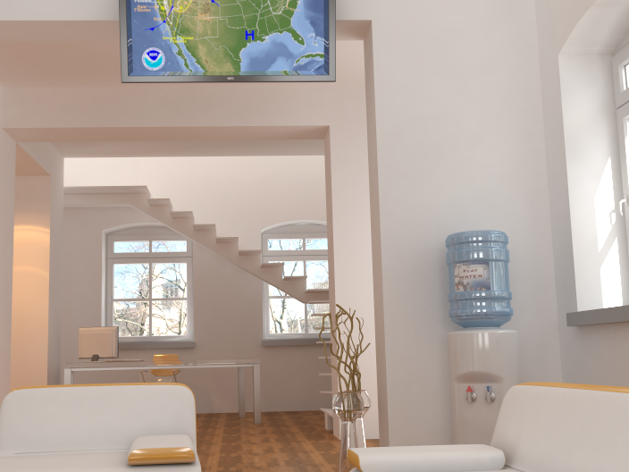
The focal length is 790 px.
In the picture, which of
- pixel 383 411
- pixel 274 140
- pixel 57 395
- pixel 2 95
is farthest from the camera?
pixel 274 140

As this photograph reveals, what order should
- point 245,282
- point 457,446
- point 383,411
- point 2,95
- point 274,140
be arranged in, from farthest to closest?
point 245,282 → point 274,140 → point 2,95 → point 383,411 → point 457,446

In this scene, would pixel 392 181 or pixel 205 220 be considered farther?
pixel 205 220

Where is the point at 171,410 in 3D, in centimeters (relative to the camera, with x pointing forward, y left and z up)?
(374, 68, -83)

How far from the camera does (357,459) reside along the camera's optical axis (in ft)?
9.27

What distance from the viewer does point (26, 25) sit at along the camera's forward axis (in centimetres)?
519

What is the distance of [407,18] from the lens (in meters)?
5.37

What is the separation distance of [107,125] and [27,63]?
0.96 metres

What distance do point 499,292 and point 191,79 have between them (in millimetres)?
2336

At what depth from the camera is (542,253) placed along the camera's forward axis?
17.1 ft

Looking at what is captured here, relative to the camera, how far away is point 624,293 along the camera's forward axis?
4.90 metres

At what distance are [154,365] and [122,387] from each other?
5361 mm

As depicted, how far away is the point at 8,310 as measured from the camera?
24.8ft

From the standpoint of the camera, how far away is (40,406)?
3.65m

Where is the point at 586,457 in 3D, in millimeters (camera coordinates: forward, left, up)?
(2386, -804, -655)

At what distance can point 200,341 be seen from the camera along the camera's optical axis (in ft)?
36.7

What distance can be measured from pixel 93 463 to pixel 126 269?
10359 millimetres

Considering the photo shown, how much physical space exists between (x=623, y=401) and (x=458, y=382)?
7.98 feet

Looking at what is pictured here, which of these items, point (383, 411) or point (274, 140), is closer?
point (383, 411)

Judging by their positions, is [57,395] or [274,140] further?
[274,140]

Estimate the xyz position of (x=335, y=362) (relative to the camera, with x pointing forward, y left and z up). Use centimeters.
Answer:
(756, -20, -120)

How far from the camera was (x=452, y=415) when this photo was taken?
4.74 metres

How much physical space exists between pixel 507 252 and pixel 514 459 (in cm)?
209
